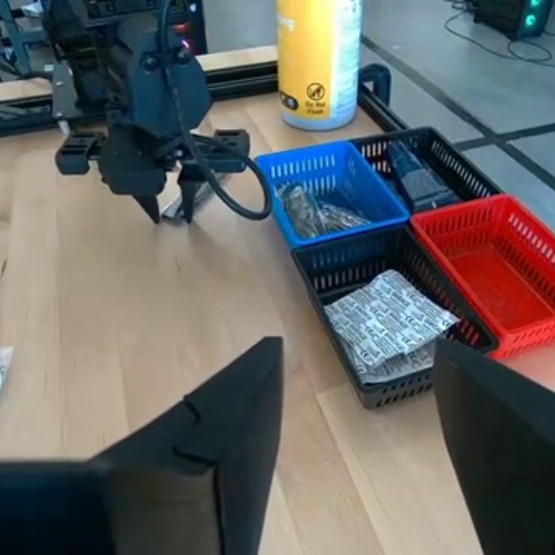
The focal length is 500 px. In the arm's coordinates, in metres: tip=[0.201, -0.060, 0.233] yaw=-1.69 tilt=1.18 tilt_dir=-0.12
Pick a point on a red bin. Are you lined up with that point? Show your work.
Red bin: at (514, 270)
Going straight down, the gripper lands: below the image
Offset right in the image ≈ 0.180 m
Offset up in the image ≈ 0.293 m
Image right, in the arm's axes = (cos(yaw), sin(yaw)) = (cos(-1.69), sin(-1.69)) = (-0.119, -0.993)
Image up, in the arm's axes = (-sin(yaw), cos(yaw)) = (0.993, -0.119)
Move = offset right × image right + offset up × image up = 0.180 × (-0.119, -0.993) + 0.293 × (0.993, -0.119) = (0.270, -0.214) m
Target = tip + move = (0.201, -0.060) + (0.270, -0.214) = (0.471, -0.274) m
Distance to move = √(0.270² + (-0.214)²) = 0.345 m
Lined up (within 0.02 m)? 0.345 ≥ 0.02, so no
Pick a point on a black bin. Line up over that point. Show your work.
Black bin: at (384, 333)
Going straight down, the gripper lands: below the image
Offset right in the image ≈ 0.043 m
Offset up in the image ≈ 0.196 m
Image right, in the arm's axes = (cos(yaw), sin(yaw)) = (cos(-1.69), sin(-1.69)) = (-0.119, -0.993)
Image up, in the arm's axes = (-sin(yaw), cos(yaw)) = (0.993, -0.119)
Move = offset right × image right + offset up × image up = 0.043 × (-0.119, -0.993) + 0.196 × (0.993, -0.119) = (0.190, -0.066) m
Target = tip + move = (0.201, -0.060) + (0.190, -0.066) = (0.391, -0.126) m
Distance to move = √(0.190² + (-0.066)²) = 0.201 m
Already lined up (within 0.02 m)? 0.201 ≥ 0.02, so no
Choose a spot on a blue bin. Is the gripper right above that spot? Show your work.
Blue bin: at (327, 204)
Going straight down, the gripper lands: below the image
Offset right in the image ≈ 0.000 m
Offset up in the image ≈ 0.387 m
Image right, in the arm's axes = (cos(yaw), sin(yaw)) = (cos(-1.69), sin(-1.69)) = (-0.119, -0.993)
Image up, in the arm's axes = (-sin(yaw), cos(yaw)) = (0.993, -0.119)
Move = offset right × image right + offset up × image up = 0.000 × (-0.119, -0.993) + 0.387 × (0.993, -0.119) = (0.384, -0.046) m
Target = tip + move = (0.201, -0.060) + (0.384, -0.046) = (0.585, -0.106) m
Distance to move = √(0.384² + (-0.046)²) = 0.387 m
Lined up (within 0.02 m)? 0.387 ≥ 0.02, so no
